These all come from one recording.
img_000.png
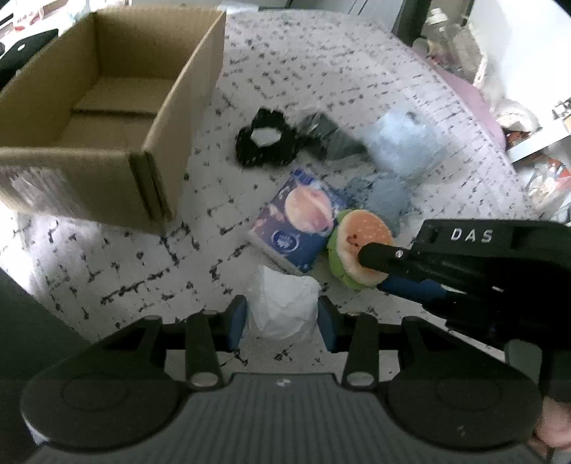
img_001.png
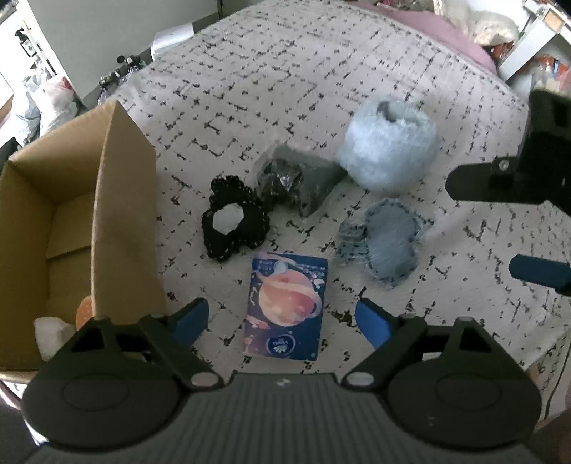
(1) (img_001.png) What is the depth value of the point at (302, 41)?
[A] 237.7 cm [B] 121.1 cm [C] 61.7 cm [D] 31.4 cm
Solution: [D] 31.4 cm
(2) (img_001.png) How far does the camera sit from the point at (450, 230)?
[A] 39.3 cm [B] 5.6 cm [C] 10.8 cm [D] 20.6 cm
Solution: [D] 20.6 cm
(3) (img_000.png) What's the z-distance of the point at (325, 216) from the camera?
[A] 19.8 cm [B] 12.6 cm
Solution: [A] 19.8 cm
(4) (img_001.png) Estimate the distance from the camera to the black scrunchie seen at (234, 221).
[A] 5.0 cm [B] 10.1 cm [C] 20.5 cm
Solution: [C] 20.5 cm
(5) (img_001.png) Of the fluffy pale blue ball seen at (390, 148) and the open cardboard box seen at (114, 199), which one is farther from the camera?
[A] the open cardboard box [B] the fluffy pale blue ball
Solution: [B] the fluffy pale blue ball
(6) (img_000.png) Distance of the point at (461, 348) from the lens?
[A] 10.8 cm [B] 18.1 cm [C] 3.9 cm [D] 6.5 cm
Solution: [D] 6.5 cm
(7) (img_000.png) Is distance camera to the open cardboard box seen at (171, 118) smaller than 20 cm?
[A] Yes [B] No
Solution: [A] Yes
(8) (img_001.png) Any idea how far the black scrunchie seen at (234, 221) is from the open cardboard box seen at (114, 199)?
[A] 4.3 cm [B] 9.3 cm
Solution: [B] 9.3 cm
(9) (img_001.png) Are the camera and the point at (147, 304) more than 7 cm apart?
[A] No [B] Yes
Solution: [B] Yes
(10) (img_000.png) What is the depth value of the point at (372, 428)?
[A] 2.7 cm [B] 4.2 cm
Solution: [B] 4.2 cm
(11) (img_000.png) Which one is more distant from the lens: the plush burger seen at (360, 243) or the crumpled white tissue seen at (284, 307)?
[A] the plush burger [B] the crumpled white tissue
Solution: [A] the plush burger
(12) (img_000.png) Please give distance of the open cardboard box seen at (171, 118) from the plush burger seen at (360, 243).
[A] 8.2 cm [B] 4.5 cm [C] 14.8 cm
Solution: [C] 14.8 cm
